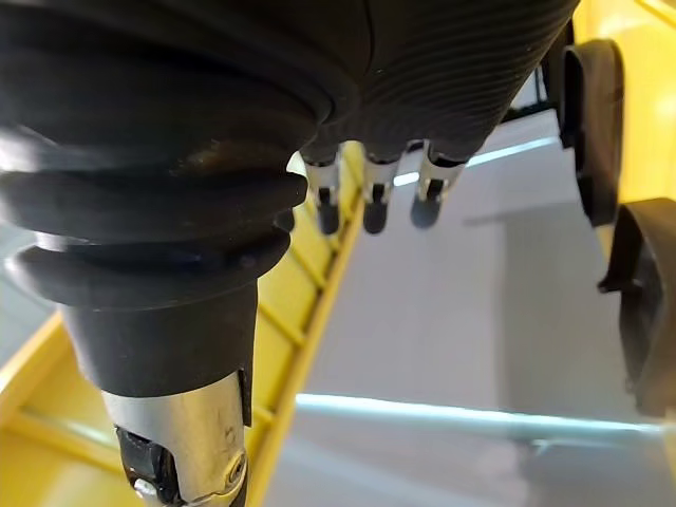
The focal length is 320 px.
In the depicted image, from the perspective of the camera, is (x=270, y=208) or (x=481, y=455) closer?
(x=270, y=208)

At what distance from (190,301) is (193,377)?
0.087 ft

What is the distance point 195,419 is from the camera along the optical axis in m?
0.084

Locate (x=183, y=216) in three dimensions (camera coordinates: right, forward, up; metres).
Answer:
(-0.025, 0.054, 0.009)

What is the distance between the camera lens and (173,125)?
0.049 meters

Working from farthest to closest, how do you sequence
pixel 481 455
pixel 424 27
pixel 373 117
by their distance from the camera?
1. pixel 481 455
2. pixel 373 117
3. pixel 424 27

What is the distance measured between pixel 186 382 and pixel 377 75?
86mm

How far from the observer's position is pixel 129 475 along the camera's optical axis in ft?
0.286

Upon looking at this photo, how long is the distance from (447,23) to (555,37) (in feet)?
0.091

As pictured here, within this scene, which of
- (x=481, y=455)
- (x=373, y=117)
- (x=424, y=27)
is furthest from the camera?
(x=481, y=455)

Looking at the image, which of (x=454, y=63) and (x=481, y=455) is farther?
(x=481, y=455)

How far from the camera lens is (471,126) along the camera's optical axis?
8.6 centimetres

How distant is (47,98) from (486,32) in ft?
0.244

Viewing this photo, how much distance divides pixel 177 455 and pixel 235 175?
0.247 ft

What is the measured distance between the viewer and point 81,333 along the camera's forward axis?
72 mm

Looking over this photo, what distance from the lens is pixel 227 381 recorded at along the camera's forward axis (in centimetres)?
8.6

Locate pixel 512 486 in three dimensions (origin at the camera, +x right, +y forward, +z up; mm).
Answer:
(330, 570, -397)

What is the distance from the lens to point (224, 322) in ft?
0.258

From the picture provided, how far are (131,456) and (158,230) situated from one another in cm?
6.8

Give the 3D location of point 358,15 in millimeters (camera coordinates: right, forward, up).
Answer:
(5, 55, 43)

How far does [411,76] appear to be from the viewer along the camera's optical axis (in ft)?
0.232

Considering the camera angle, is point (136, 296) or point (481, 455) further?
point (481, 455)

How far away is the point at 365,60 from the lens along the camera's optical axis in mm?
64
